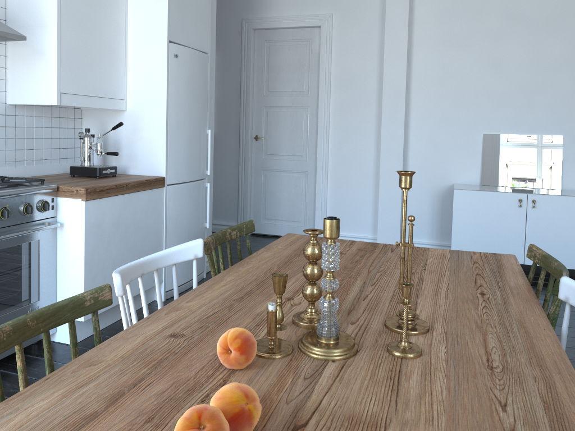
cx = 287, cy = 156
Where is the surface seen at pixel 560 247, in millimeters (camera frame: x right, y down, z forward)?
(2305, 770, 4172)

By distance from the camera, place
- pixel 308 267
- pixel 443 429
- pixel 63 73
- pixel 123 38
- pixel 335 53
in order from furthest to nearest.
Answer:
1. pixel 335 53
2. pixel 123 38
3. pixel 63 73
4. pixel 308 267
5. pixel 443 429

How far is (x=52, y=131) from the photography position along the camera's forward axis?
3.34 meters

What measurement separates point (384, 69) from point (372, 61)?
28 centimetres

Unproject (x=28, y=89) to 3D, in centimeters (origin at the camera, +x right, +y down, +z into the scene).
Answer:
(-153, -40, 293)

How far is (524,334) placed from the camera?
125cm

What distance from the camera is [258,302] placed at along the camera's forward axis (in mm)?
1446

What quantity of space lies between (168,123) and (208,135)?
23.3 inches

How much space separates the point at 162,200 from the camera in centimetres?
340

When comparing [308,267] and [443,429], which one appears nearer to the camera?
[443,429]

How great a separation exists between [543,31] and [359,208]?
2.46m

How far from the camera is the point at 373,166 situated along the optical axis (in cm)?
521

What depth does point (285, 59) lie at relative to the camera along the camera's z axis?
552cm

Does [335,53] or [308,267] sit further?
[335,53]

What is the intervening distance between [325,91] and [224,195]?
5.55ft

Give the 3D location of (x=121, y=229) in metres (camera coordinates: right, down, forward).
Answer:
(-1.00, 0.44, 2.98)

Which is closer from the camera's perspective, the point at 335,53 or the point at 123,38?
the point at 123,38

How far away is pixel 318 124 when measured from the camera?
5.35m

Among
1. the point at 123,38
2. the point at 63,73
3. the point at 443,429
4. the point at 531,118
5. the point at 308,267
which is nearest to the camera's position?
the point at 443,429

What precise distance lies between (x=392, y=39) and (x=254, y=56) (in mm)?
1599

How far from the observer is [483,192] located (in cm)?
435

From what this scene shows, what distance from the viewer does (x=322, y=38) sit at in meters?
5.30

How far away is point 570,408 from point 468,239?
12.0 ft
